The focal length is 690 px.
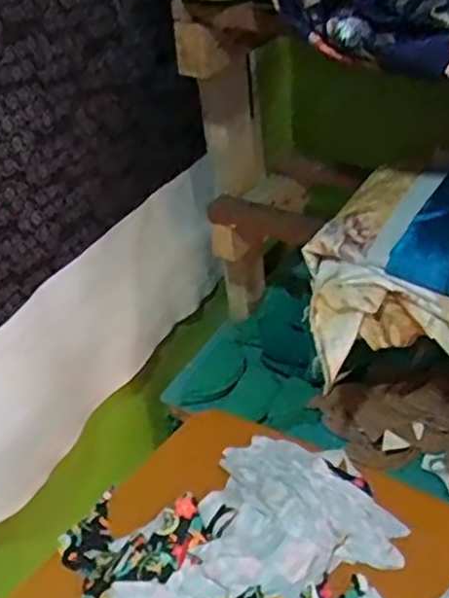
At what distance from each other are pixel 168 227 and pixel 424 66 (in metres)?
0.48

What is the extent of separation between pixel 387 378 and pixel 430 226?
0.965 ft

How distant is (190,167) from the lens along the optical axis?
0.94 metres

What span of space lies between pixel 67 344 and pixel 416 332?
42.4 cm

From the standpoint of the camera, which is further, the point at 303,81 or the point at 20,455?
the point at 303,81

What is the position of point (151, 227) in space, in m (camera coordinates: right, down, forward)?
(-0.099, -0.098, 0.947)

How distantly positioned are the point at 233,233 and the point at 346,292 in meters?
0.23

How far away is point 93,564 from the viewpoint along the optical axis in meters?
0.66

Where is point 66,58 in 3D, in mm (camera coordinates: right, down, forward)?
(-164, -251, 732)

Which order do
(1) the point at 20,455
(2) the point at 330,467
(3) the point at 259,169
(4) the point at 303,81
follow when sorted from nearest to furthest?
(2) the point at 330,467
(1) the point at 20,455
(3) the point at 259,169
(4) the point at 303,81

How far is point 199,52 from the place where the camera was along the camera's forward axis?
2.412ft

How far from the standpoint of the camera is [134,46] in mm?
804

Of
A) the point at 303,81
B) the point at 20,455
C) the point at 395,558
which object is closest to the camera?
the point at 395,558

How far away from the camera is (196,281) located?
1049mm

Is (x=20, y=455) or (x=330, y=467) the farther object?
(x=20, y=455)

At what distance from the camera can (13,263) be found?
2.391 ft

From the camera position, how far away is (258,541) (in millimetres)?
648

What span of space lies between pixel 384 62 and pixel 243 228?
1.148 ft

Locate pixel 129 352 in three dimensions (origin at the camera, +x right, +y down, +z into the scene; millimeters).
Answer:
(-135, 76, 976)

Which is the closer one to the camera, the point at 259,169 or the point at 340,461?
the point at 340,461

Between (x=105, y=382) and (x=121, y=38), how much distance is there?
443mm

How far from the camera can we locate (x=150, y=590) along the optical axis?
61.1 centimetres

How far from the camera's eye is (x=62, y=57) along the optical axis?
727 mm
